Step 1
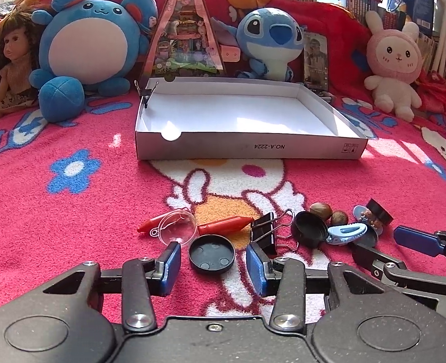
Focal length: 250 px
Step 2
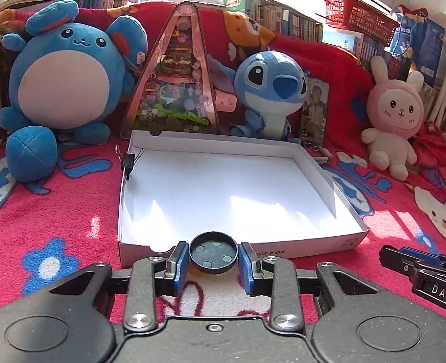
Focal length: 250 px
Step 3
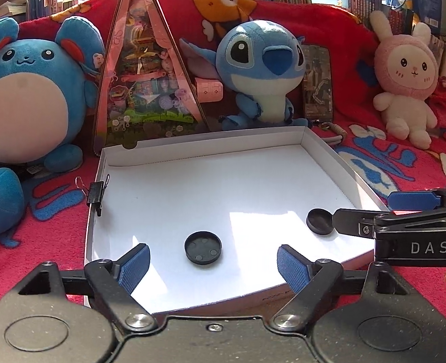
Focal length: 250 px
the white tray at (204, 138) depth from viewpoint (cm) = 33.6
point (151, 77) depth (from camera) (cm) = 31.8
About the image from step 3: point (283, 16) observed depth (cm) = 40.2
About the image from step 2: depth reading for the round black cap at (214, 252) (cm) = 15.9
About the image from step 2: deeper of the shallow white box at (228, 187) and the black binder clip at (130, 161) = shallow white box
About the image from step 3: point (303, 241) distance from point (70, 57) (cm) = 37.7
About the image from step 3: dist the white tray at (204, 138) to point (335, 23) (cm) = 37.0
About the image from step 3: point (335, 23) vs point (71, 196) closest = point (71, 196)
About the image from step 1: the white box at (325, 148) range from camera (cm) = 29.8
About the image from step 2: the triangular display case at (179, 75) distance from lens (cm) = 39.0
